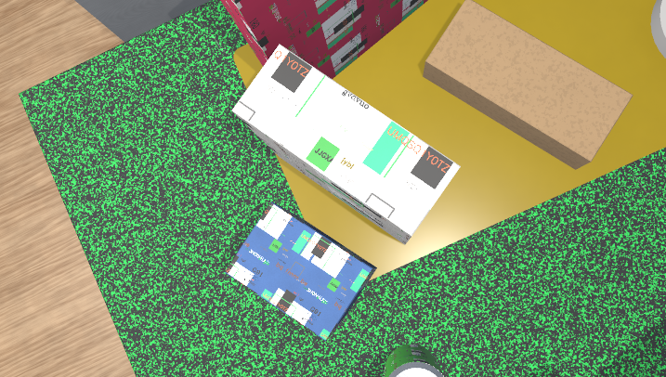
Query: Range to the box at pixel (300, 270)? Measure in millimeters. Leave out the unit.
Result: 531
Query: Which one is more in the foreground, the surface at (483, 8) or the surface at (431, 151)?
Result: surface at (431, 151)
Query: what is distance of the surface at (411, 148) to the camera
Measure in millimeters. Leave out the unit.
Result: 482
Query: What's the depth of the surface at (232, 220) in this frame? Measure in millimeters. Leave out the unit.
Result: 709
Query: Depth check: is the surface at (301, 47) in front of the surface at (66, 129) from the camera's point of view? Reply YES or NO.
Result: YES
